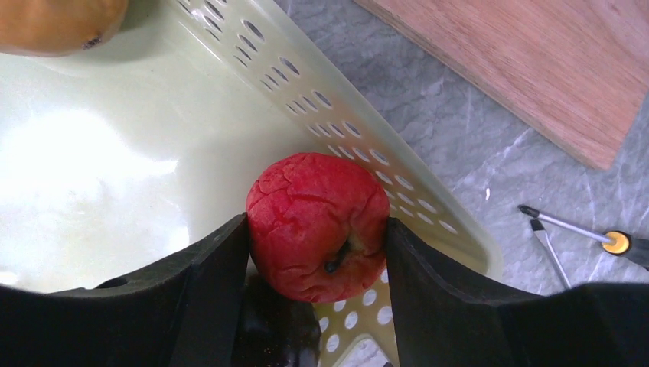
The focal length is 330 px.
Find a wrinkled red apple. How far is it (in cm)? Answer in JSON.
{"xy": [316, 202], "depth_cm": 12.0}
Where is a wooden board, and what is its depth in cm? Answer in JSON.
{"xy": [552, 53], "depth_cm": 21.1}
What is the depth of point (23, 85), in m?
0.139
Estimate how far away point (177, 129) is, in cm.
16.1
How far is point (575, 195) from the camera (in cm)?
25.7
